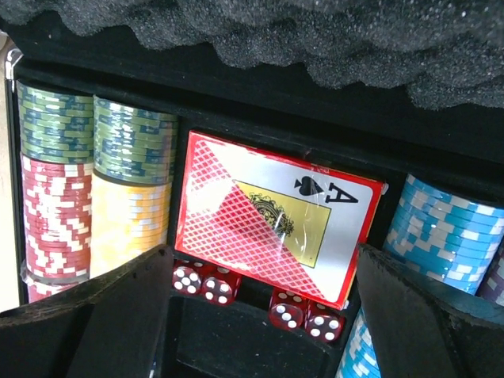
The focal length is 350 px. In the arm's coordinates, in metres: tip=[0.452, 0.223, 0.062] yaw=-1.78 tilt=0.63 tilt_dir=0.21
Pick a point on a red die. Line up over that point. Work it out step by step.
Red die: at (287, 311)
Spot straight below the gripper: (273, 239)
Error right in the image ≈ 0.007 m
Error up in the image ≈ -0.038 m
Image right, in the arm's axes = (cos(yaw), sin(yaw)) = (cos(-1.78), sin(-1.78)) = (-0.208, -0.978)
Image up, in the arm's axes = (-sin(yaw), cos(yaw)) = (0.978, -0.208)
Move = error right × image right + error up × image up = 0.007 × (-0.208, -0.978) + (-0.038) × (0.978, -0.208) = (-0.039, 0.001) m
New position = tip + move = (0.452, 0.223) + (-0.039, 0.001) = (0.413, 0.224) m
Distance to move = √((-0.039)² + 0.001²) = 0.039 m
Already lined up (within 0.02 m)? 0.039 ≥ 0.02, so no
